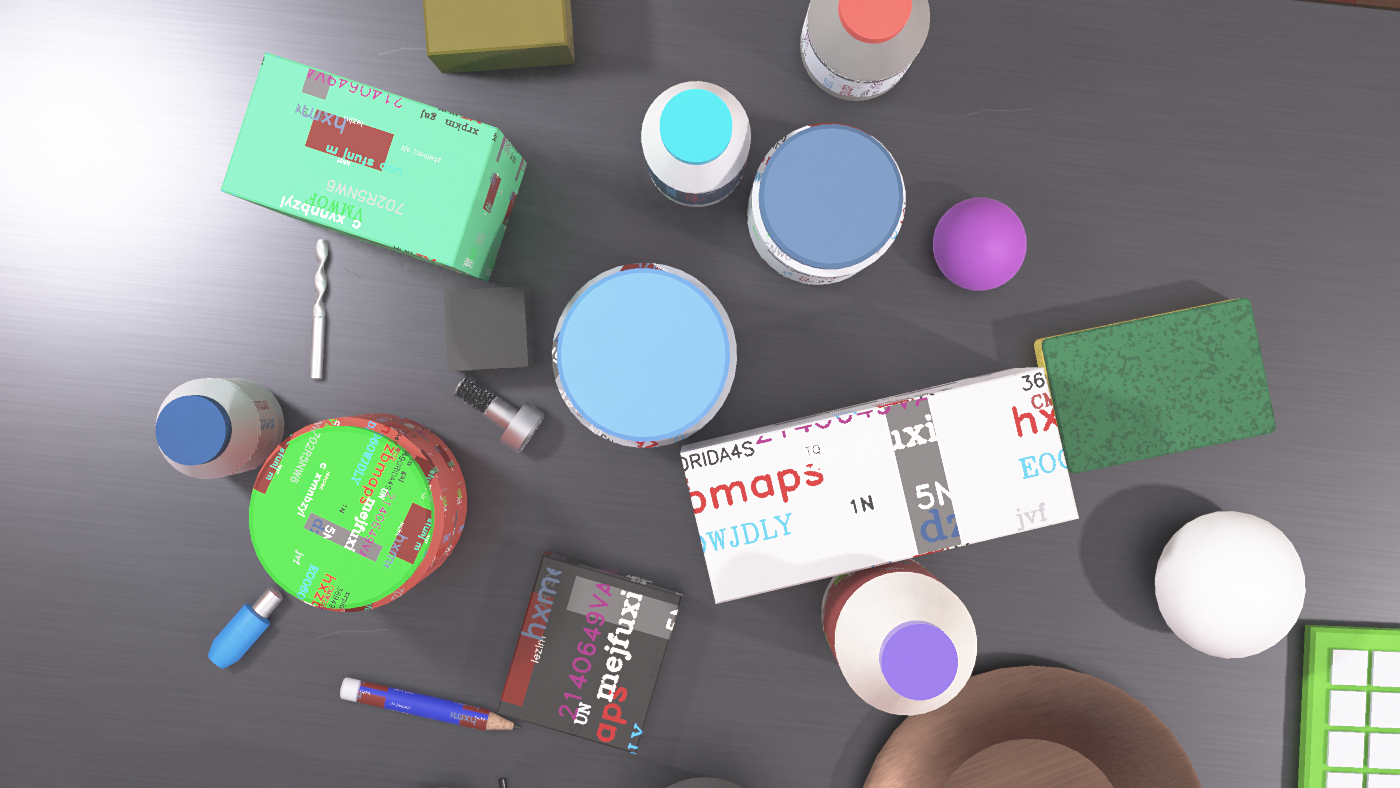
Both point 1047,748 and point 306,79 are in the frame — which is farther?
point 1047,748

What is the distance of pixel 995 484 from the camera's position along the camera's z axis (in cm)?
95.7

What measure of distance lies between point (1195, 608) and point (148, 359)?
49.5 centimetres

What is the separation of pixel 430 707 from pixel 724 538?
18.2 centimetres

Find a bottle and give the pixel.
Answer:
[899, 636]

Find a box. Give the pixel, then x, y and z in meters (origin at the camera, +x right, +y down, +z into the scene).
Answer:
[375, 167], at (-0.130, -0.091, 0.899)

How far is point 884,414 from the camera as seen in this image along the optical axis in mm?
956

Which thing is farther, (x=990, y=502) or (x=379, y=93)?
(x=990, y=502)

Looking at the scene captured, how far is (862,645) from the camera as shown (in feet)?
2.992

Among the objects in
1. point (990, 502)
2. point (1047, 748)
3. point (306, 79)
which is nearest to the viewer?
point (306, 79)

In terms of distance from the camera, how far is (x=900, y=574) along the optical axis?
3.073 feet

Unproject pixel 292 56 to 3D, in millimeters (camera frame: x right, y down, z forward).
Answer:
(-191, -158, 1052)

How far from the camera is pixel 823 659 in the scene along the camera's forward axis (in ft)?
3.460

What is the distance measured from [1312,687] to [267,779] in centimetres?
49.0

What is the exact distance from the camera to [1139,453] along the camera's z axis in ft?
3.361

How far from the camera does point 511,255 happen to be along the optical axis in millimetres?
1053

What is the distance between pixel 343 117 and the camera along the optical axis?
0.899m

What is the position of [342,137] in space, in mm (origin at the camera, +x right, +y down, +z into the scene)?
(-143, -103, 899)

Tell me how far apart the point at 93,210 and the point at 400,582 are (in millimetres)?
258
